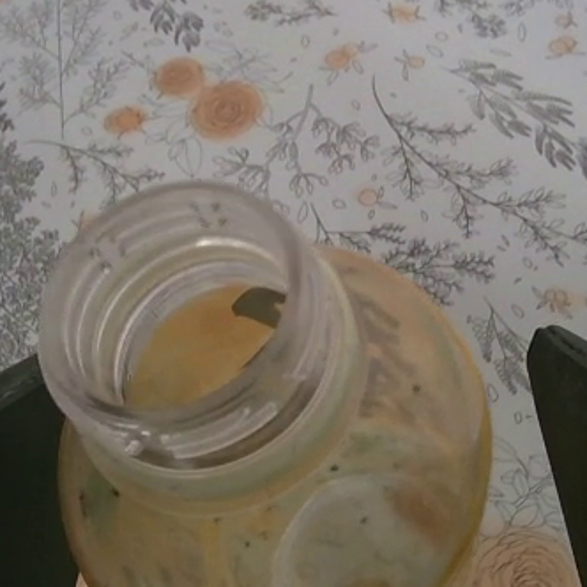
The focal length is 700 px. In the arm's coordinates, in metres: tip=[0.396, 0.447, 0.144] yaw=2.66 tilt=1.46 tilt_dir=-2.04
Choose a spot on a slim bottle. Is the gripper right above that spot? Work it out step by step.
Slim bottle: at (278, 446)
Where the gripper would land: (375, 496)
Gap right in the image: about 0.004 m
Gap up in the image: about -0.044 m, after correcting for the viewing angle (in raw pixels, the point is above the landing spot)
Image right, in the arm's axes = (cos(yaw), sin(yaw)) = (cos(2.66), sin(2.66)) = (-0.886, 0.463)
Image up, in the arm's axes = (-sin(yaw), cos(yaw)) = (-0.463, -0.886)
Move = gap right * image right + gap up * image up = 0.004 * (-0.886, 0.463) + (-0.044) * (-0.463, -0.886) = (0.017, 0.041) m
New position = tip + move = (0.396, 0.447) + (0.017, 0.041) = (0.413, 0.488) m
Length of the move = sqrt(0.017^2 + 0.041^2) = 0.044 m
Lined up (within 0.02 m)? 0.044 >= 0.02, so no
